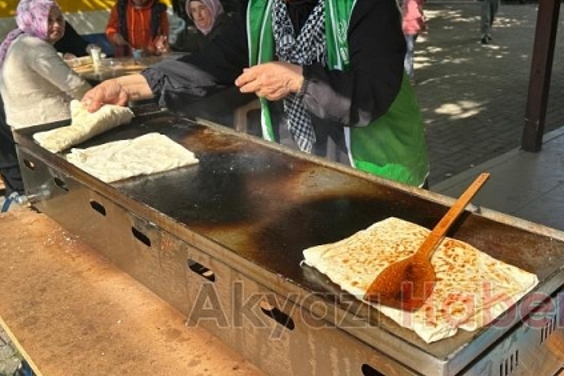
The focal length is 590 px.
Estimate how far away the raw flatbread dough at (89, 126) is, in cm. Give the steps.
Opposite edges: (40, 146), (129, 108)
Real span ≈ 36.5 cm
Apparent span = √((129 - 40)² + (146 - 108)²) = 97 px
Depth = focal length · real span / apparent span = 590 · 36.5 / 97 = 222.0 cm
